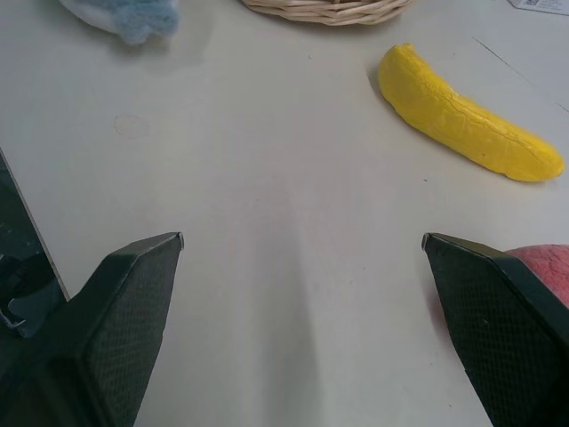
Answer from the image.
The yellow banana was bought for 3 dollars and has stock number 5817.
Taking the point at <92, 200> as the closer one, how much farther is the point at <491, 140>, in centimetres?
5.8 centimeters
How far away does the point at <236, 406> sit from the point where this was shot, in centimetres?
14.4 centimeters
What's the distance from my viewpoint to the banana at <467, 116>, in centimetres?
23.3 centimeters
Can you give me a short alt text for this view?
A robot gripper over a pale table with a yellow banana and a few partly visible objects.
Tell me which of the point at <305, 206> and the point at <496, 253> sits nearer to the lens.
the point at <496, 253>
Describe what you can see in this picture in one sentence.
Two dark gripper fingers reach over a pale tabletop holding a yellow toy-like banana, a partly hidden pinkish-red object on the right, the edge of a wicker basket and part of a soft blue and white item at the top.
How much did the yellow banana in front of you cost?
The yellow banana cost 3 dollars.
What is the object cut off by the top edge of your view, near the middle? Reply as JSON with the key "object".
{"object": "wicker basket"}
